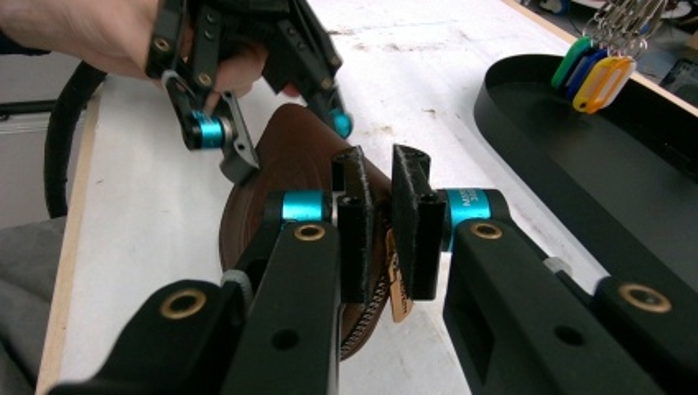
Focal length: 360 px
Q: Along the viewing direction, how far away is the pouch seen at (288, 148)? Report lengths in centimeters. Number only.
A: 14.5
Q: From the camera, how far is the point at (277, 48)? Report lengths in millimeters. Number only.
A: 207
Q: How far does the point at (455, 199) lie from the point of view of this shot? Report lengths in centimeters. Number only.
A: 8.7
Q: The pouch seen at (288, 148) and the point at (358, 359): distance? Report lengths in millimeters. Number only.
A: 100
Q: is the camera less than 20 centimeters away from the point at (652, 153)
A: no
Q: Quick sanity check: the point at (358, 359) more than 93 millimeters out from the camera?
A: yes
